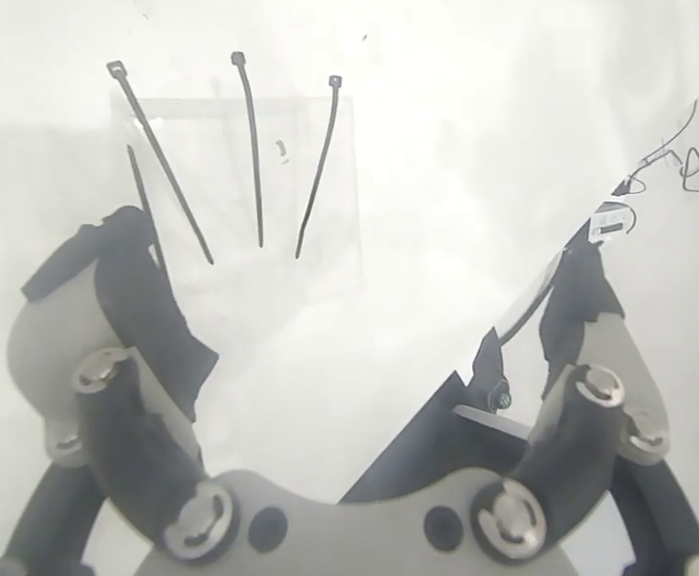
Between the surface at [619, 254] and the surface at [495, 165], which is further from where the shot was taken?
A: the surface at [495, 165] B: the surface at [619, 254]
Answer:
B
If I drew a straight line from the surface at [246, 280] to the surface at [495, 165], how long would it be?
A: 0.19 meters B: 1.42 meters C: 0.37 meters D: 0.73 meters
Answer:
A
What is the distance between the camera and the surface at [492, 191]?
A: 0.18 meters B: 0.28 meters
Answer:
B
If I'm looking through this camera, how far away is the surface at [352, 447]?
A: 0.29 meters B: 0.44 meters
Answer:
A
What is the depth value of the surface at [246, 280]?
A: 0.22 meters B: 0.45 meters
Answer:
A
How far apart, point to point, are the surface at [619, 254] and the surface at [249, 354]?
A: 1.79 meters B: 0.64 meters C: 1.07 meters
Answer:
A
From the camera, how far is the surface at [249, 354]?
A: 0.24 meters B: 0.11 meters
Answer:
A
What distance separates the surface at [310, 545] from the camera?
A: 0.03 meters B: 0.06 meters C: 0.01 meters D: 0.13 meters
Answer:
B
